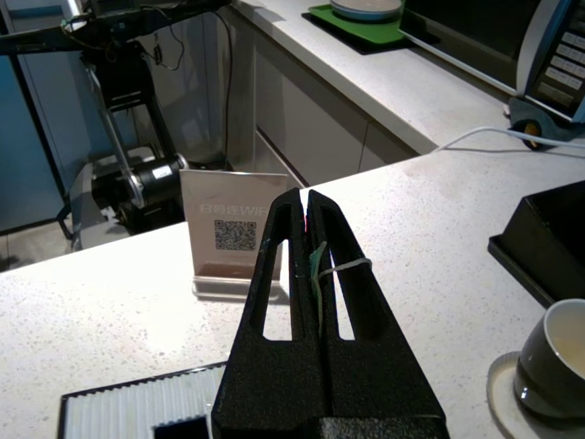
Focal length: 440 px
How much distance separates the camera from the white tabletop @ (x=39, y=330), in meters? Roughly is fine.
0.44 meters

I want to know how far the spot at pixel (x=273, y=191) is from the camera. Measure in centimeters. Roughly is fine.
42 centimeters

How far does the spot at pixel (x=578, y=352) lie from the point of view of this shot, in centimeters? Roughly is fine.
40 centimeters

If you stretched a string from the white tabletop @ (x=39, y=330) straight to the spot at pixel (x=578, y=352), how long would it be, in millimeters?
527 millimeters

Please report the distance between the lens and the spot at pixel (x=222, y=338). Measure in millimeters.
455 millimeters

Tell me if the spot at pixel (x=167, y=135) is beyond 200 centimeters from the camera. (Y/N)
N

